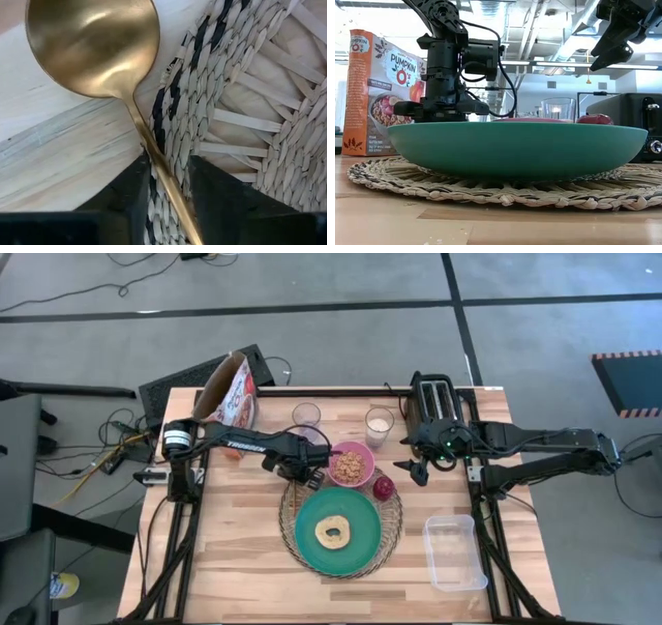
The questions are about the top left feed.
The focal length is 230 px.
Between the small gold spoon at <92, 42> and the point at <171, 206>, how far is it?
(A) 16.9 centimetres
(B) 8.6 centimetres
B
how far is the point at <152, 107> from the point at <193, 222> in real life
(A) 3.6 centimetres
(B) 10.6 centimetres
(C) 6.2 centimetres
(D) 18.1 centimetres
C
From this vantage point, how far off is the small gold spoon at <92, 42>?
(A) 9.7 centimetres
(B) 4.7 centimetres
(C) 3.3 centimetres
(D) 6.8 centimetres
A
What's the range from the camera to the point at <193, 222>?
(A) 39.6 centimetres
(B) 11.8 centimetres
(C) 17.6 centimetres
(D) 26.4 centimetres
B
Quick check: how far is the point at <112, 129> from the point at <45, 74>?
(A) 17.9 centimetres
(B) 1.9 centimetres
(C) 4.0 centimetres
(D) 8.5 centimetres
C
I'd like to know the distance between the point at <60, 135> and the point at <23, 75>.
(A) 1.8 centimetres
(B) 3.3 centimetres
B
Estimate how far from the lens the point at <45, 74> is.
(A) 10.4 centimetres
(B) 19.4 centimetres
A
